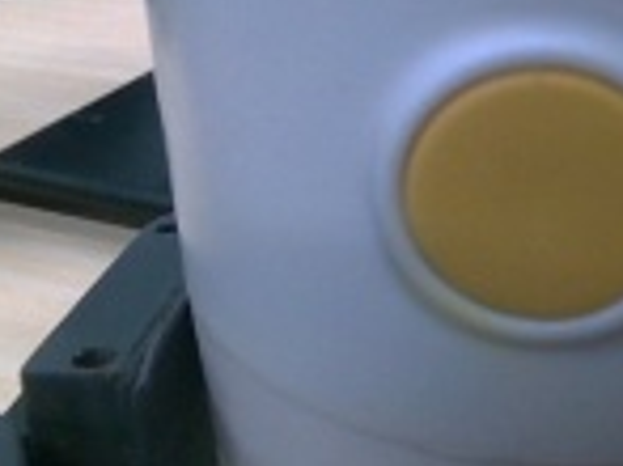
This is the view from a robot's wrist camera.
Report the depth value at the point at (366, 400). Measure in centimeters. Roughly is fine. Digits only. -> 6
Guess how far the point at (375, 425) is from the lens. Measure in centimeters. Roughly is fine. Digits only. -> 6
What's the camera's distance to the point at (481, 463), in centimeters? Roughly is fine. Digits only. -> 6
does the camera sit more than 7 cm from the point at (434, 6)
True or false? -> false
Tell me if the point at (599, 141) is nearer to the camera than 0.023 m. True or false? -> false
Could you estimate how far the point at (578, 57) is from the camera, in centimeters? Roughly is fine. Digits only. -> 5
